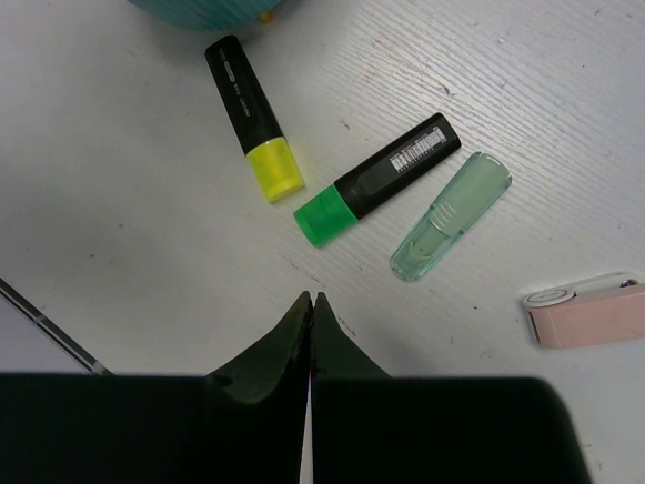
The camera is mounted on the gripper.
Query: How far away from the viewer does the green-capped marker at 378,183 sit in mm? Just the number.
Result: 252
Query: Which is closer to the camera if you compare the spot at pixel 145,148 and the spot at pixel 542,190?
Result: spot at pixel 542,190
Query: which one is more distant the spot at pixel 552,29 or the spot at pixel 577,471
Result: spot at pixel 552,29
